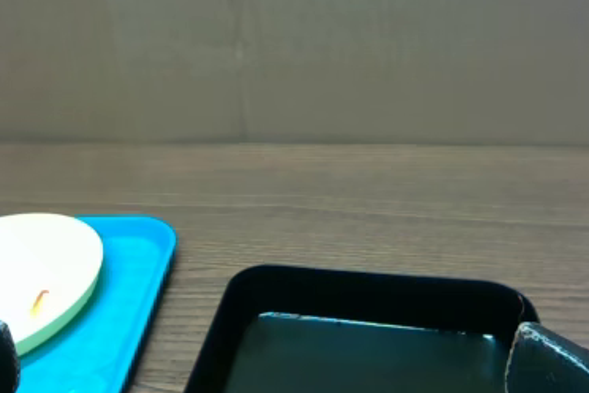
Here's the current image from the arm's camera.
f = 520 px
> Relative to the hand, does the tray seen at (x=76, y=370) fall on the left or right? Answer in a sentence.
In this image, the tray seen at (x=76, y=370) sits on the gripper's left.
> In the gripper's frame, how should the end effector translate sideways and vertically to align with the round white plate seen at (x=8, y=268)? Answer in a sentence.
To center the round white plate seen at (x=8, y=268) on the tool axis, the gripper moves 21 centimeters left and 19 centimeters down.
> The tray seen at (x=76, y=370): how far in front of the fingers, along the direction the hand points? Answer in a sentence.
To be level with the tray seen at (x=76, y=370), the gripper must still advance 17 centimeters.
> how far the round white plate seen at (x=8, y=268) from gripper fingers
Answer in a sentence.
The gap from the gripper tips to the round white plate seen at (x=8, y=268) is around 40 centimeters.
